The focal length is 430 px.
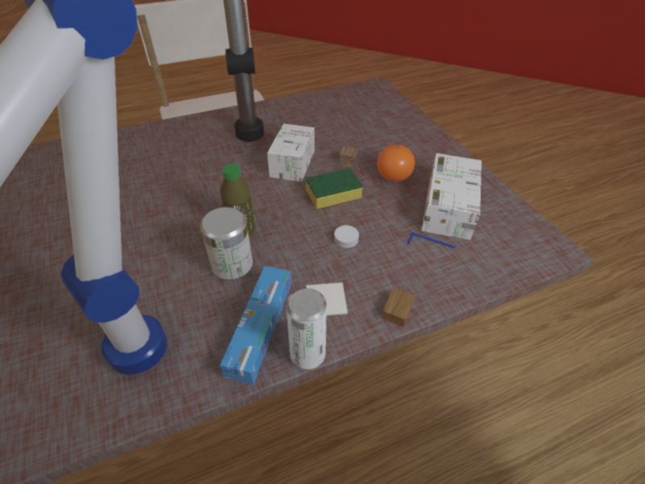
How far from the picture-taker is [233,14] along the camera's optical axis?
86.9 cm

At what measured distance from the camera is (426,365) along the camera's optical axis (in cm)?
149.8

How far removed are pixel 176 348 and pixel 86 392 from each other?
0.132 metres

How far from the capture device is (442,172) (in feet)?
2.821

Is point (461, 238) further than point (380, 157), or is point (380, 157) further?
point (380, 157)

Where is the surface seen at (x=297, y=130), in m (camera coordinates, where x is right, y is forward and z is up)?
(-0.058, 0.969, 0.254)

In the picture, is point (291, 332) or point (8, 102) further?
point (291, 332)

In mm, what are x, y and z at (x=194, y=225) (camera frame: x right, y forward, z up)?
(-253, 844, 33)

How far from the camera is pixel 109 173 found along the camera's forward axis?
44.1 centimetres

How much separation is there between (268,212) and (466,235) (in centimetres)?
39.2

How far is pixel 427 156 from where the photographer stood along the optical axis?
1015 millimetres

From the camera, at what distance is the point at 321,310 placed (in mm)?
546

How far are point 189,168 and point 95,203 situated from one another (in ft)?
1.791

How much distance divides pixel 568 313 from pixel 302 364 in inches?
56.39

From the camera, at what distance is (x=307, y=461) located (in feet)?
4.189

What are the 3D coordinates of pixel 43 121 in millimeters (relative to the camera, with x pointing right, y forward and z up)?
(-225, 342, 97)

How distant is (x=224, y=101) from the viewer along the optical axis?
185.8cm

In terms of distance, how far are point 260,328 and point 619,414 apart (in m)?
1.364

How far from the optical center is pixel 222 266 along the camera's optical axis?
72.0 centimetres

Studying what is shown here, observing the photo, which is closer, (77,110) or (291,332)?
(77,110)

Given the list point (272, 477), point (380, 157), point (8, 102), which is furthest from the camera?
point (272, 477)

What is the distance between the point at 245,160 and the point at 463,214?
1.663ft

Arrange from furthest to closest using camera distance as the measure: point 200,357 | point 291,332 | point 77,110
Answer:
point 200,357, point 291,332, point 77,110
